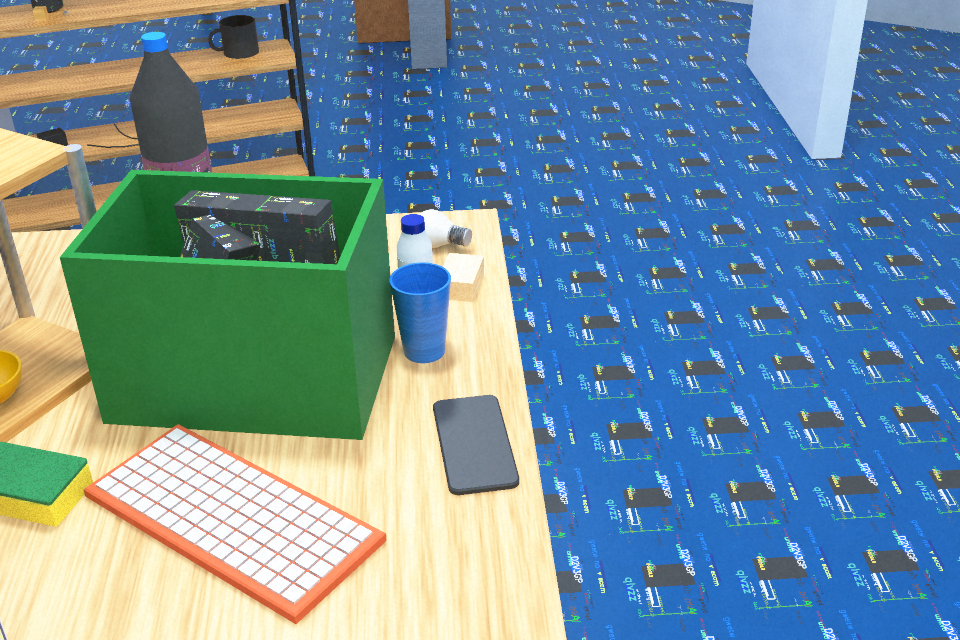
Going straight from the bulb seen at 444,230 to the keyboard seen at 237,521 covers 58 cm.
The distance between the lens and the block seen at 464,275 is 150 cm.
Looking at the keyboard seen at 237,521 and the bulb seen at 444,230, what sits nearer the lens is the keyboard.
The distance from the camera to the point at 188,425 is 129 cm.
